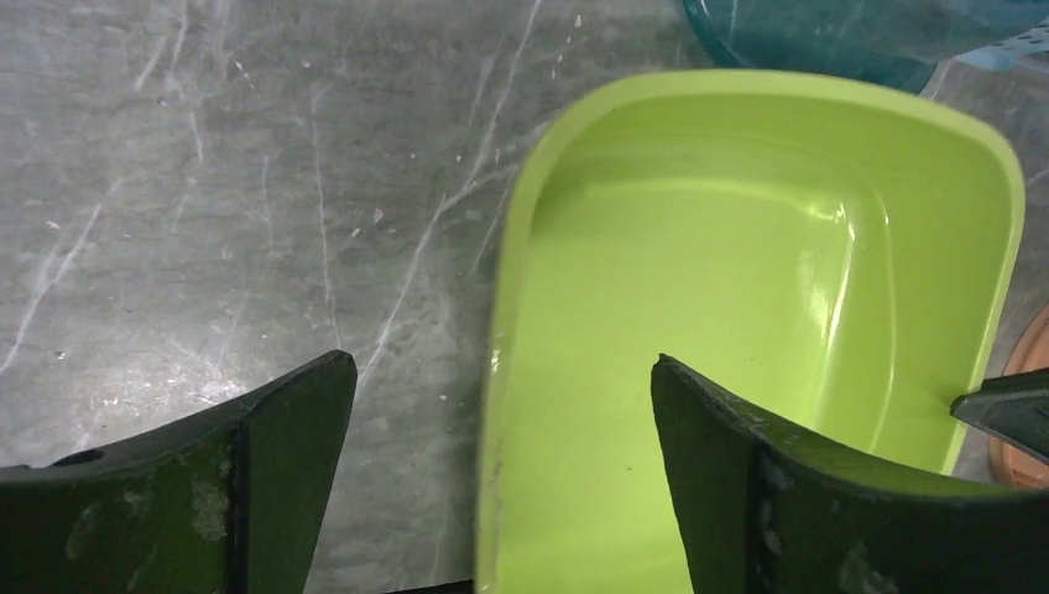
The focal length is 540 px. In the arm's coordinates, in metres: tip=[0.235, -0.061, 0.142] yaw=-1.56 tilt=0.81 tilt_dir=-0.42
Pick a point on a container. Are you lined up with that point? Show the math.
Container: at (742, 272)
Where the gripper would land if lowered vertically: (405, 293)
Error right in the image: about 0.200 m
Error up in the image: about 0.006 m
Image right, in the arm's axes = (cos(yaw), sin(yaw)) = (cos(-1.56), sin(-1.56)) = (0.011, -1.000)
Image up, in the arm's axes = (-sin(yaw), cos(yaw)) = (1.000, 0.011)
Move = error right * image right + error up * image up = 0.200 * (0.011, -1.000) + 0.006 * (1.000, 0.011) = (0.008, -0.200) m
Target = tip + move = (0.235, -0.061) + (0.008, -0.200) = (0.243, -0.261) m
Distance to move = sqrt(0.008^2 + (-0.200)^2) = 0.200 m
Lined up (within 0.02 m)? 0.200 >= 0.02, so no
